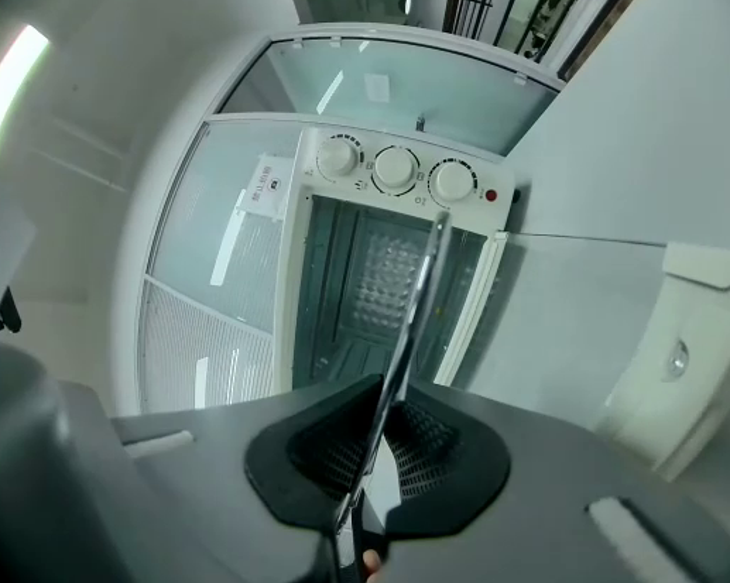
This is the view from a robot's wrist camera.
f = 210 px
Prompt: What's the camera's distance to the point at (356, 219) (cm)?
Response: 41.1 centimetres

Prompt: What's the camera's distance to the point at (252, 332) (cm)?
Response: 93.5 centimetres

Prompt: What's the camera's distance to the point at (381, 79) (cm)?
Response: 95.9 centimetres

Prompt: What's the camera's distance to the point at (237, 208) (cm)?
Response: 95.3 centimetres

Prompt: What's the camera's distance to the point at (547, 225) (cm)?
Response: 14.5 centimetres

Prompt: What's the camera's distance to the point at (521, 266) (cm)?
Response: 18.1 centimetres

